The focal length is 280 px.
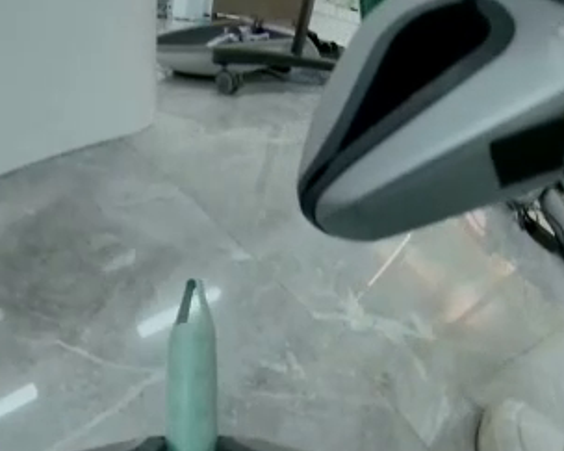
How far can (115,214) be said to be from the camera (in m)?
0.25

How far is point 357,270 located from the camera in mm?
297

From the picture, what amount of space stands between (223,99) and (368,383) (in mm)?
595

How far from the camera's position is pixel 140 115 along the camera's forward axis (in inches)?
16.10

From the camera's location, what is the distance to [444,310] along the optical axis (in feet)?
0.98

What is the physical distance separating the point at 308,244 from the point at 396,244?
12.8 centimetres

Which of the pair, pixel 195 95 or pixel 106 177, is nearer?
pixel 106 177

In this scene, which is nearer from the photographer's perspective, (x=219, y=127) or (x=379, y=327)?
(x=379, y=327)

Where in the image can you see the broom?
(188, 392)

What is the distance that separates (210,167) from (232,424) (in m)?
0.30

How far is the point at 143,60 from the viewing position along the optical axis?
14.71 inches

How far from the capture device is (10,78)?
0.758 ft

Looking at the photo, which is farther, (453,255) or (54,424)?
(453,255)

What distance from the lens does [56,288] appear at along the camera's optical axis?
17.1cm

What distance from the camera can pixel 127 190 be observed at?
0.941 feet

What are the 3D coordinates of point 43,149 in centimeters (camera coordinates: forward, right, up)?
(29.7, -30.2, 12.5)

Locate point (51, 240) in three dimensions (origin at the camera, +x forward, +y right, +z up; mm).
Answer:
(205, -209, -1)

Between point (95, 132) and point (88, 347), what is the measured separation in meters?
0.34
